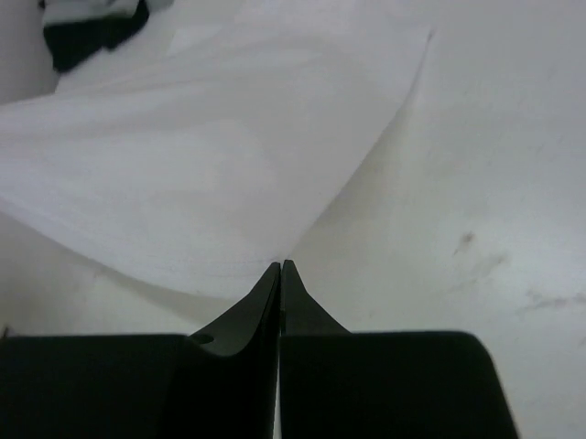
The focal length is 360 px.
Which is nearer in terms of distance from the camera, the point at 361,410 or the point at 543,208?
the point at 361,410

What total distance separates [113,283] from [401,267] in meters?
0.367

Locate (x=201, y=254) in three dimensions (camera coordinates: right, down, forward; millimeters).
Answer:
(-109, 38, 424)

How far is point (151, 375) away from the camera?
0.031m

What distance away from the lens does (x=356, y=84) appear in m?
0.420

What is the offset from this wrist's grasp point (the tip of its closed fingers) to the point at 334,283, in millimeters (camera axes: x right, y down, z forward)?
(46, 43, 216)

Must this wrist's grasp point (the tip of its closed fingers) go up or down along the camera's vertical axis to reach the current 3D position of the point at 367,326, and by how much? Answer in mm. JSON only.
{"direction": "down", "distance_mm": 79}

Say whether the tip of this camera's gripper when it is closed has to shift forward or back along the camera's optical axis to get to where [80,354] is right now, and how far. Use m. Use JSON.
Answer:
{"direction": "back", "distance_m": 0.116}

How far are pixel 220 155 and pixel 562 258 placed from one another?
37.1 cm

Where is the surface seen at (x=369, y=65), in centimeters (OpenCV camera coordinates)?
(8.7, -18.4, 41.8)

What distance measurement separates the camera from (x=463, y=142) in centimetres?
35.4

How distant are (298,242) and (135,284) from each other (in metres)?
0.226

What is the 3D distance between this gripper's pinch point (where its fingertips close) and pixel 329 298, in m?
0.225

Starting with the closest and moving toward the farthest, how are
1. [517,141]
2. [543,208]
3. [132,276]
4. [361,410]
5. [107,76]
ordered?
[361,410]
[543,208]
[517,141]
[132,276]
[107,76]

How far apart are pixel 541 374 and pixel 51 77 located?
2.764 feet

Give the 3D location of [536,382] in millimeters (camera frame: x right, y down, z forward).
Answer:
(194, 128, 285)

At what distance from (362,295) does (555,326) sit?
0.524 feet

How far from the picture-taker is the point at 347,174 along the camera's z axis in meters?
0.400

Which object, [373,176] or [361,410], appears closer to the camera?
[361,410]

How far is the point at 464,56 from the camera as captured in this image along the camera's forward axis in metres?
0.376

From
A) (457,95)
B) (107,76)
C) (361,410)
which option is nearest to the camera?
(361,410)

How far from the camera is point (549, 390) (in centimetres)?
28.1

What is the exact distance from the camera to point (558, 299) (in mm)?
293

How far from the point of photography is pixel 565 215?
1.006ft

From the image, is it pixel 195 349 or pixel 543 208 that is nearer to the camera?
pixel 195 349

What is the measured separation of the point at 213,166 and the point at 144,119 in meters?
0.153

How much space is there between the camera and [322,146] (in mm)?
422
